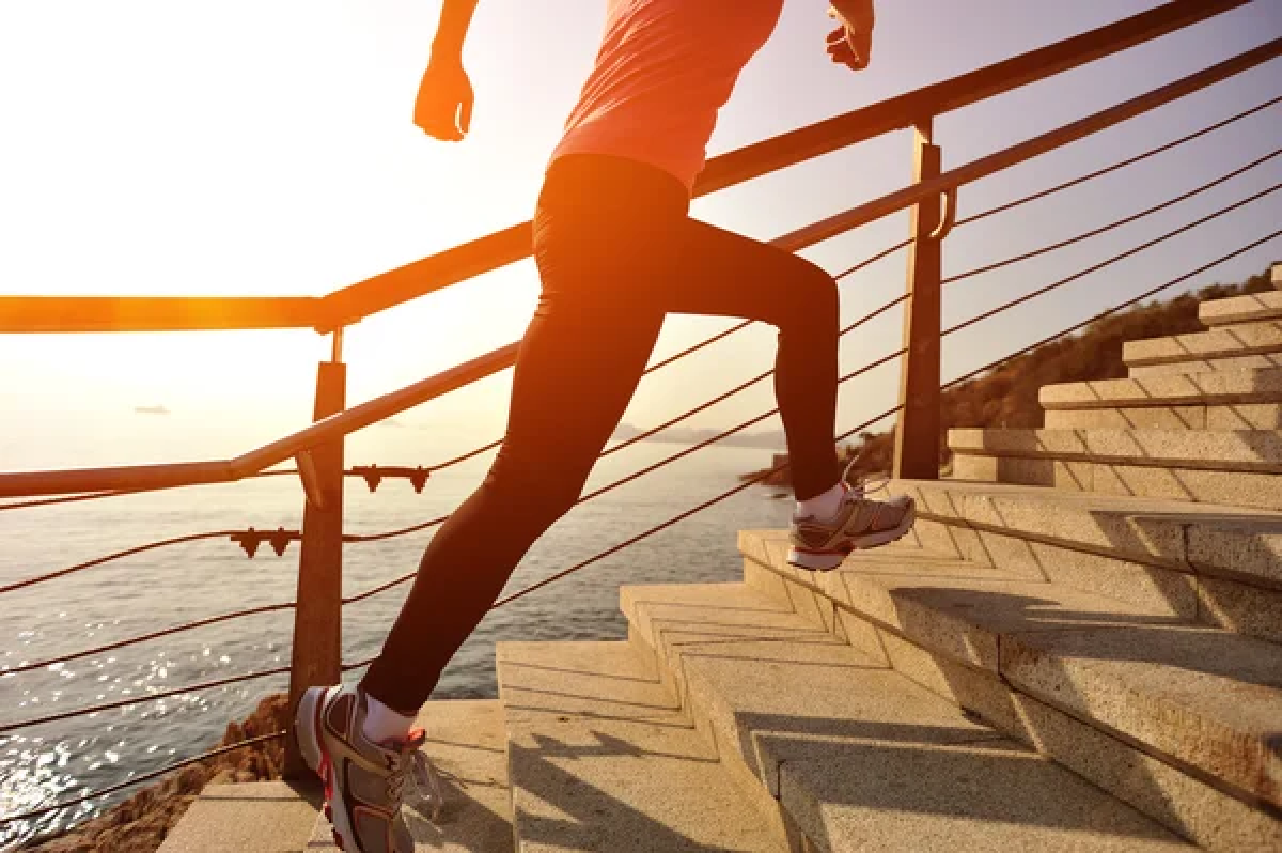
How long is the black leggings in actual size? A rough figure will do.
0.8 m

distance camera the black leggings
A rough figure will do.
1.2 m

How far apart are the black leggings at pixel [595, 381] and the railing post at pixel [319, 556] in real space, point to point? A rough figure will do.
0.9 m

